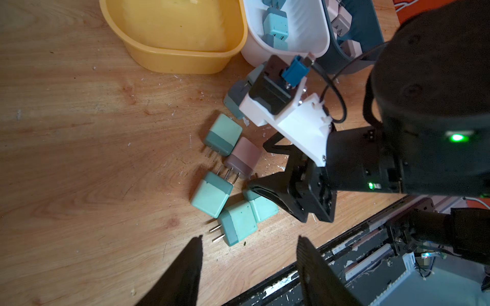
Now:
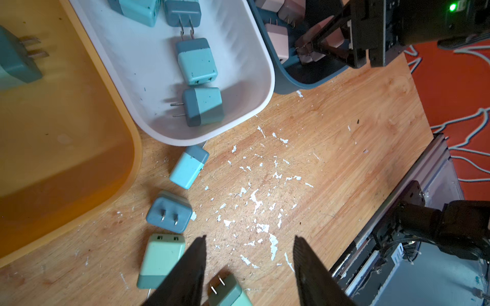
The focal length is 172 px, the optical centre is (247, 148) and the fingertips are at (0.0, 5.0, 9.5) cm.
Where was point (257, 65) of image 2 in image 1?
[316, 36]
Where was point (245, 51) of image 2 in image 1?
[309, 29]
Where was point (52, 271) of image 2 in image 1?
[152, 107]
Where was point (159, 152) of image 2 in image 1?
[237, 69]
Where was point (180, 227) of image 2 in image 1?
[241, 113]
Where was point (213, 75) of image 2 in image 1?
[285, 35]
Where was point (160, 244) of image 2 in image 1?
[228, 118]
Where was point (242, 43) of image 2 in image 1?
[307, 26]
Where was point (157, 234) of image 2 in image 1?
[224, 114]
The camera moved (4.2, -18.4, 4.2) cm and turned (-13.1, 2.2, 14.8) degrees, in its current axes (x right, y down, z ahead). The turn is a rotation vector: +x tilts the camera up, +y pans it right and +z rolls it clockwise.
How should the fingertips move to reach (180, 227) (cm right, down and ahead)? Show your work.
In image 1: (241, 113)
Lens distortion: small
With the camera's turn undone = (241, 113) rotated by (13.1, -2.2, -14.8) degrees = (219, 73)
Parallax in y = 73 - 227 = -154 px
Pixels from centre = 73 - 148 = -75 px
Depth = (focal length × move down - pixels from centre × move ahead) / parallax = (172 × (-18.4) - (-75) × 4.2) / (-154) = (-3164.8 - (-315)) / (-154) = -2849.8 / (-154) = 18.5 cm
Right of the camera ≈ -7.2 cm
Down from the camera ≈ 8.0 cm
From the fingertips = (right, down, depth) - fingertips = (-7.2, 8.0, 18.5) - (0.0, 5.0, 9.5) = (-7.2, 3.0, 9.0) cm
Is that point where the fingertips would close? no
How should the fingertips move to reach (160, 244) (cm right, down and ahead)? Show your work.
In image 1: (228, 118)
Lens distortion: small
With the camera's turn undone = (228, 118) rotated by (13.1, -2.2, -14.8) degrees = (207, 83)
Parallax in y = 83 - 244 = -161 px
Pixels from centre = 83 - 148 = -65 px
Depth = (focal length × move down - pixels from centre × move ahead) / parallax = (172 × (-18.4) - (-65) × 4.2) / (-161) = (-3164.8 - (-273)) / (-161) = -2891.8 / (-161) = 18.0 cm
Right of the camera ≈ -9.2 cm
Down from the camera ≈ 9.5 cm
From the fingertips = (right, down, depth) - fingertips = (-9.2, 9.5, 18.0) - (0.0, 5.0, 9.5) = (-9.2, 4.5, 8.5) cm
Is that point where the fingertips would close? no
